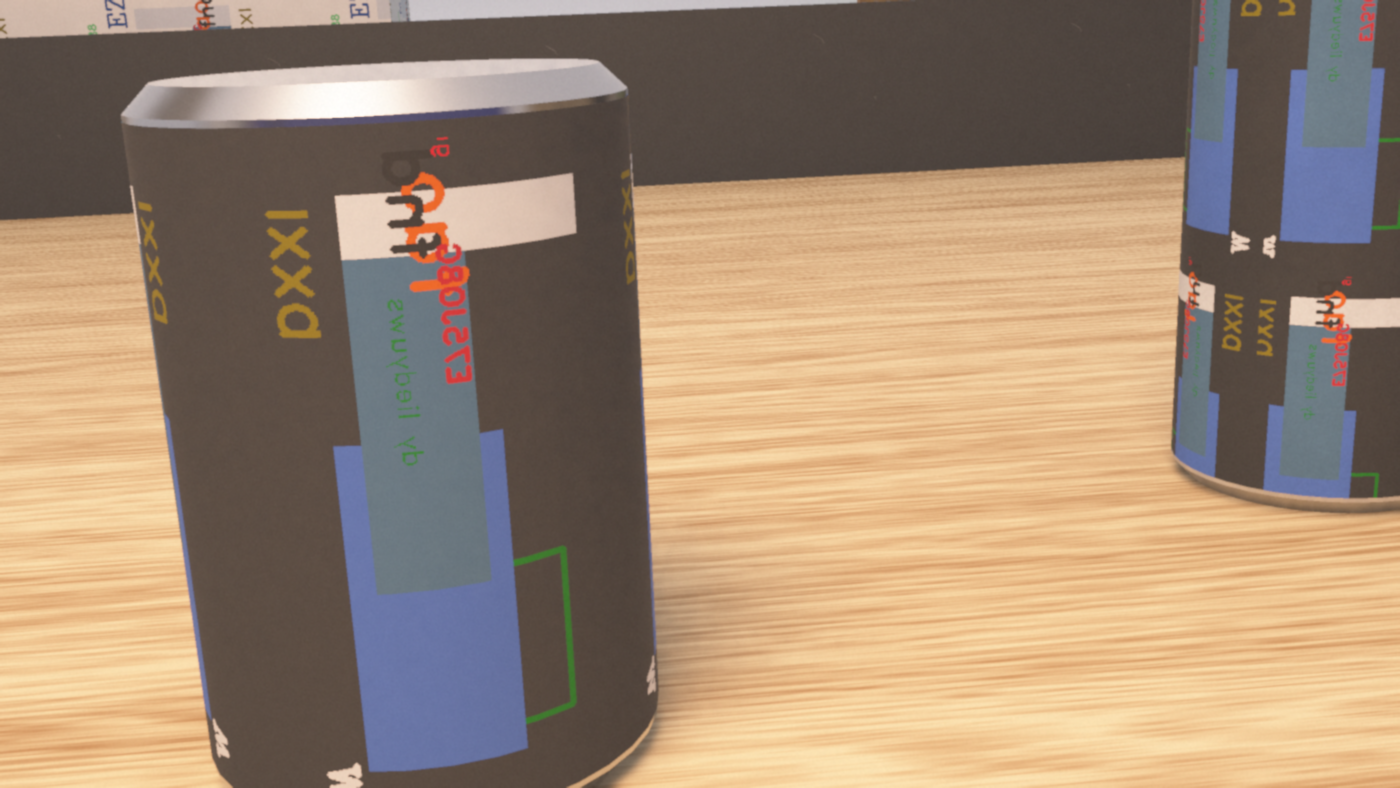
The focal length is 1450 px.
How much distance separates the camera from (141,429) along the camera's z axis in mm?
437

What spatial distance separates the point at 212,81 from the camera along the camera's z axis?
0.676ft

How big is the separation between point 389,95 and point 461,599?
0.228ft

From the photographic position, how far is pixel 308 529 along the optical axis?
19.9 centimetres

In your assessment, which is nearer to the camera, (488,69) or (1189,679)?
(488,69)

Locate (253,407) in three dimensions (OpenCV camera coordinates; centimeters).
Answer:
(-6.0, 0.2, 19.6)

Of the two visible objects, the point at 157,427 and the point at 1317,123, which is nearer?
the point at 1317,123

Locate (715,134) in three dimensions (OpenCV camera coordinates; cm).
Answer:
(1.0, -17.2, 95.8)

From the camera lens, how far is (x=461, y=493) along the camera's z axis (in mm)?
199

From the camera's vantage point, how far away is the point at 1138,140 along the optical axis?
99.2cm

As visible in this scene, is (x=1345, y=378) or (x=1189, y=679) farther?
(x=1345, y=378)

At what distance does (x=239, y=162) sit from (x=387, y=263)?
0.023 meters

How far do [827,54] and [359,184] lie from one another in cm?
80.3

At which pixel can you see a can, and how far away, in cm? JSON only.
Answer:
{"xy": [404, 417], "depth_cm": 19.4}

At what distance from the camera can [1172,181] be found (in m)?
0.883

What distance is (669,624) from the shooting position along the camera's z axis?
28.6 cm

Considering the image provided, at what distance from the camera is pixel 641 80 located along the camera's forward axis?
94.4cm

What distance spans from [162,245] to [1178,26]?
90.0 centimetres
